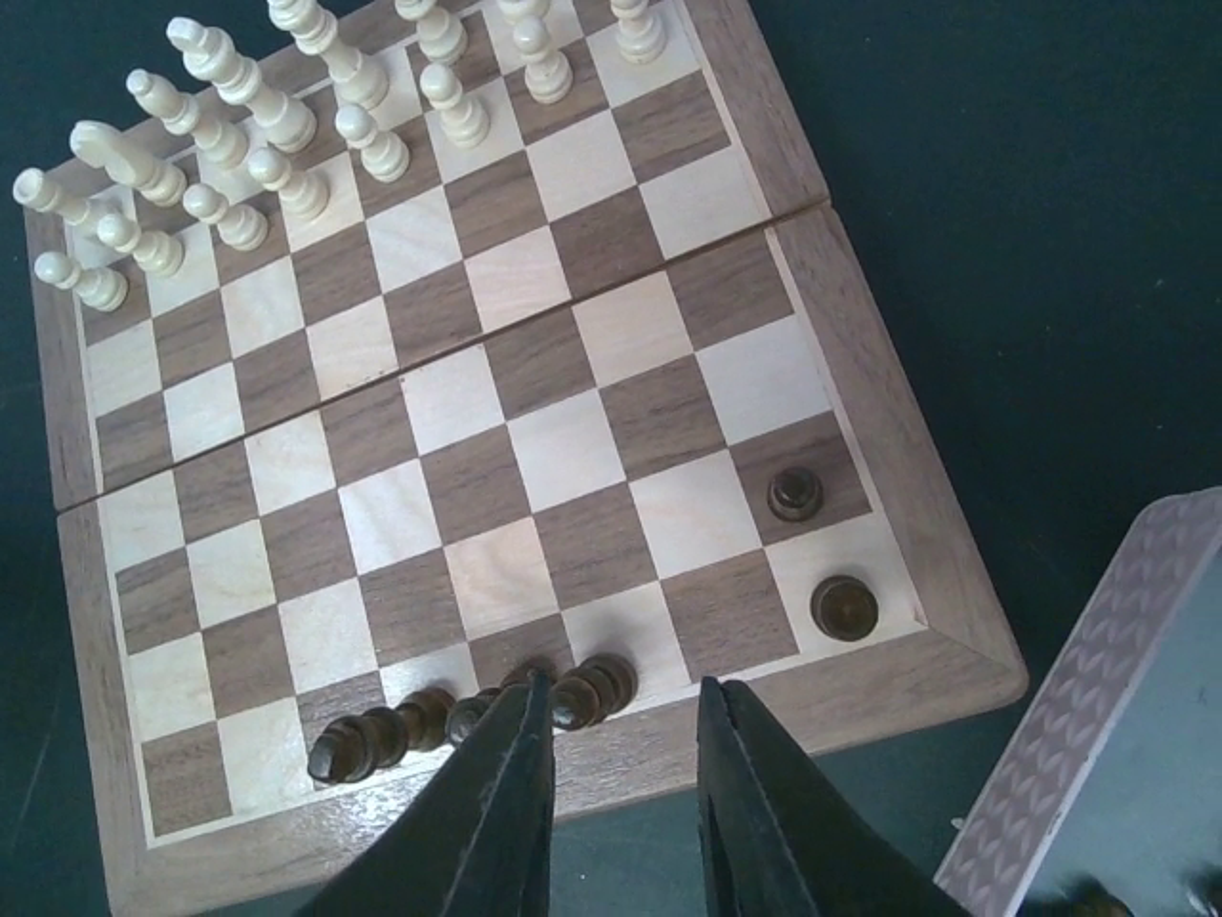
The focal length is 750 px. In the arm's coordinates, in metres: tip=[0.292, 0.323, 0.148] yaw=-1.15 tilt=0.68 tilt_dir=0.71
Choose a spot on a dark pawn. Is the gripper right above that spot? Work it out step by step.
Dark pawn: at (592, 692)
Where the gripper would land: (716, 660)
Offset right in the picture ~ -0.027 m
Offset up in the picture ~ -0.006 m
Picture right, in the arm's axes = (cos(yaw), sin(yaw)) = (cos(-1.15), sin(-1.15)) = (0.408, -0.913)
Picture up, in the arm's axes = (-sin(yaw), cos(yaw)) = (0.913, 0.408)
Move = offset right * picture right + offset up * picture up = -0.027 * (0.408, -0.913) + (-0.006) * (0.913, 0.408) = (-0.016, 0.022) m
New position = tip + move = (0.292, 0.323) + (-0.016, 0.022) = (0.276, 0.345) m
Length of the move = sqrt((-0.016)**2 + 0.022**2) = 0.027 m
Lined up (within 0.02 m)? 0.027 >= 0.02, so no
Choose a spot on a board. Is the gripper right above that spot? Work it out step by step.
Board: at (537, 486)
Where the gripper would land: (716, 660)
Offset right in the picture ~ -0.052 m
Offset up in the picture ~ 0.051 m
Picture right, in the arm's axes = (cos(yaw), sin(yaw)) = (cos(-1.15), sin(-1.15)) = (0.408, -0.913)
Picture up, in the arm's axes = (-sin(yaw), cos(yaw)) = (0.913, 0.408)
Move = offset right * picture right + offset up * picture up = -0.052 * (0.408, -0.913) + 0.051 * (0.913, 0.408) = (0.025, 0.068) m
New position = tip + move = (0.292, 0.323) + (0.025, 0.068) = (0.317, 0.391) m
Length of the move = sqrt(0.025**2 + 0.068**2) = 0.072 m
Lined up (within 0.02 m)? 0.072 >= 0.02, so no
